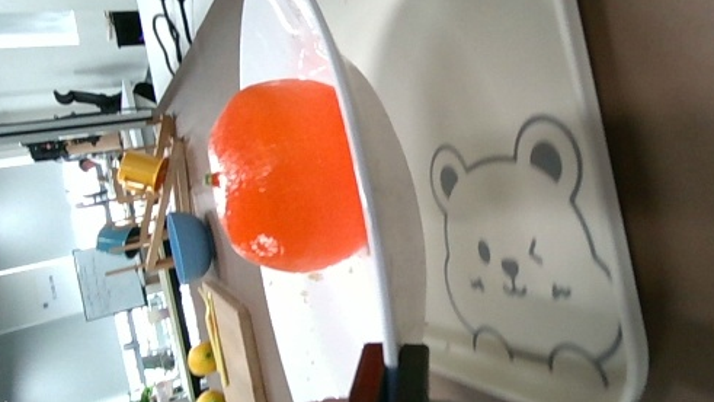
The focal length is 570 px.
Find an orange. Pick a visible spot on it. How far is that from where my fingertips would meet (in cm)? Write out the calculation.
Where the fingertips would meet: pixel (398, 379), depth ≈ 16.4 cm
Orange: pixel (288, 200), depth ≈ 19.0 cm
Ahead = object depth − fingertip depth = 19.0 − 16.4 = 2.6 cm
Right of the fingertips ≈ -3.9 cm
Down from the fingertips ≈ -5.1 cm
Total distance = √(ahead² + right² + down²) = √(2.6² + (-3.9)² + (-5.1)²) = 6.9 cm
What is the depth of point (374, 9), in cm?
30.4
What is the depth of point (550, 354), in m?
0.22
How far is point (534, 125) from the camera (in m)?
0.21
